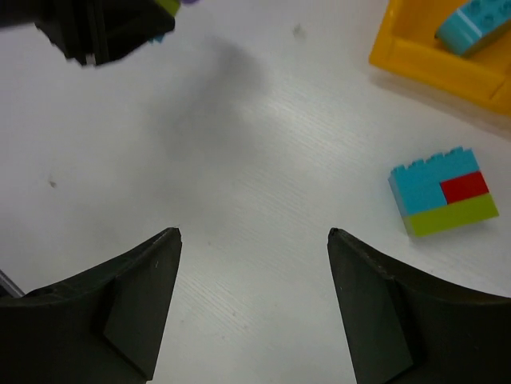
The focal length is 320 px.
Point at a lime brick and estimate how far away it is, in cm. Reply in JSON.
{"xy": [480, 208], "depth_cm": 24.5}
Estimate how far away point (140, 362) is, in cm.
10.0
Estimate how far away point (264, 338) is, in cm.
31.1
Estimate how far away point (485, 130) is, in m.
0.277
